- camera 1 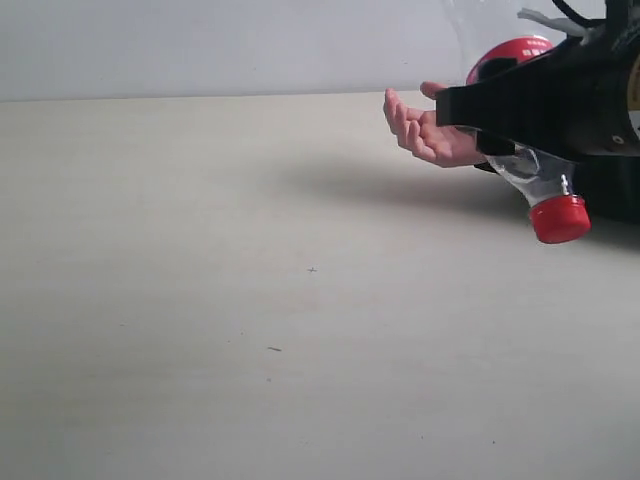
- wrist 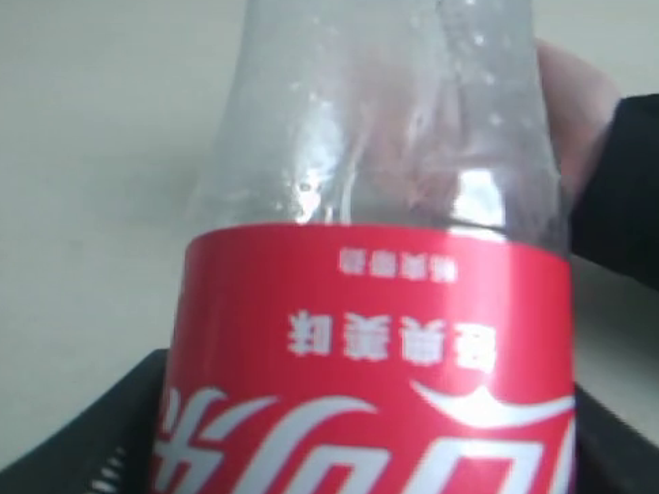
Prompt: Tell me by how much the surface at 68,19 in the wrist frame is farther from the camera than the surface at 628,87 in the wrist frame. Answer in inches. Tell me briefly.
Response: 5.0 inches, approximately.

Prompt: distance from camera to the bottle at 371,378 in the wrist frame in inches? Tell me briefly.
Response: 2.9 inches, roughly.

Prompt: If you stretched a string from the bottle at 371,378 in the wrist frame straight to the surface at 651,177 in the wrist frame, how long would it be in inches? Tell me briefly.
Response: About 10.2 inches apart.

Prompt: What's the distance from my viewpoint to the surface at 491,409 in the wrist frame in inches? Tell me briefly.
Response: I'd say 3.0 inches.

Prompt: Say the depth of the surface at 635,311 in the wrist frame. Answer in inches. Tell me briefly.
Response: The surface at 635,311 in the wrist frame sits about 15.0 inches away.

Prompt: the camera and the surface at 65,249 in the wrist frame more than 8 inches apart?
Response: yes

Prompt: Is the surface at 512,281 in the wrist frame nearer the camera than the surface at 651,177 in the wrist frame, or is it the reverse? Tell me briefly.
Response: That's the surface at 512,281 in the wrist frame.

